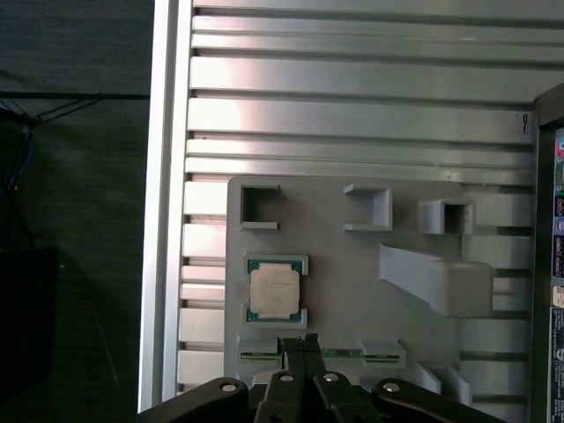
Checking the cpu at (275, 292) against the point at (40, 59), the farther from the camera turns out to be the point at (40, 59).
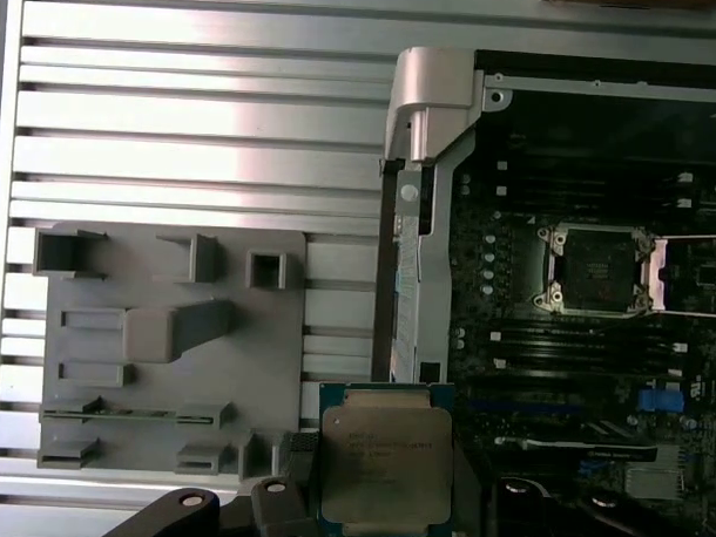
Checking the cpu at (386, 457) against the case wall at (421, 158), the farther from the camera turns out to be the case wall.
